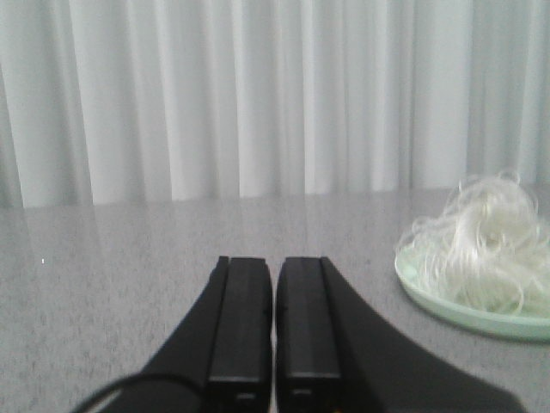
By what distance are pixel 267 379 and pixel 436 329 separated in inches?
12.11

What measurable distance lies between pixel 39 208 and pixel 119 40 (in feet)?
1.187

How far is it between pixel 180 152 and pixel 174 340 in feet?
2.472

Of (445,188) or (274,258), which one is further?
(445,188)

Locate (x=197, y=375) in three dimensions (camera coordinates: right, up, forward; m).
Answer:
(-0.013, -0.031, 0.069)

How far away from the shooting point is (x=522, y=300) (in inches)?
12.60

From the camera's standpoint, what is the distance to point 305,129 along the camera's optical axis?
79.6 cm

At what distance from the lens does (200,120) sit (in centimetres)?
80.8

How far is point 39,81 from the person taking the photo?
0.791m

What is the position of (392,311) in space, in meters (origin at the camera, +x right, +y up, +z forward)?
(0.102, -0.108, 0.370)

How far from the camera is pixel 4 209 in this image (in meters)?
0.842

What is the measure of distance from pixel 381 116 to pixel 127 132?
0.485 metres

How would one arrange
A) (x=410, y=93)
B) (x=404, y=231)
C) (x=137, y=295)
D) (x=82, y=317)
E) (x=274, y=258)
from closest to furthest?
(x=82, y=317), (x=137, y=295), (x=274, y=258), (x=404, y=231), (x=410, y=93)

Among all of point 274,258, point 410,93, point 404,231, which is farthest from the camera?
point 410,93

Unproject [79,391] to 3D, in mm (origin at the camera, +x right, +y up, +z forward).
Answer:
(-134, -139, 289)

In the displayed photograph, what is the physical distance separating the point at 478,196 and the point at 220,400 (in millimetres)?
367

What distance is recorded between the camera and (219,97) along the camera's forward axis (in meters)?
0.799

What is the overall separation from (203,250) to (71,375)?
251 millimetres

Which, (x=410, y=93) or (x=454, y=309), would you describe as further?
(x=410, y=93)

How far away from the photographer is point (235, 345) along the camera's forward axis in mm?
79

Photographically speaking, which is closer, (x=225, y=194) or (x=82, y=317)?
(x=82, y=317)

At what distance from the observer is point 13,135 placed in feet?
2.591

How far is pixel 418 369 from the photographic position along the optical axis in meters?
0.068
